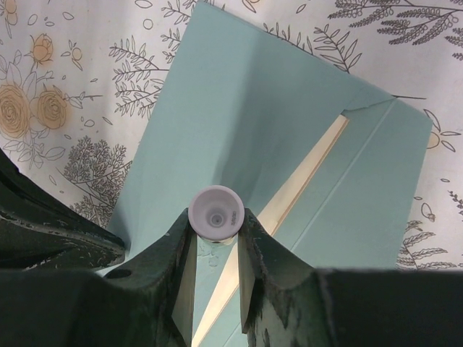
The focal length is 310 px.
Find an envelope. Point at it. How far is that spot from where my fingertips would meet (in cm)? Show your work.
Where the fingertips would meet: at (217, 215), depth: about 14.9 cm
Envelope: at (255, 99), depth: about 16.3 cm
Ahead = object depth - fingertip depth = 16.3 - 14.9 = 1.4 cm
Right of the fingertips: about 2.0 cm
Down from the fingertips: about -5.9 cm
Total distance = sqrt(ahead^2 + right^2 + down^2) = sqrt(1.4^2 + 2.0^2 + (-5.9)^2) = 6.4 cm
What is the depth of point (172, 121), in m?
0.183
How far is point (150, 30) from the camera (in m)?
0.178
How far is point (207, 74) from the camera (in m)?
0.170
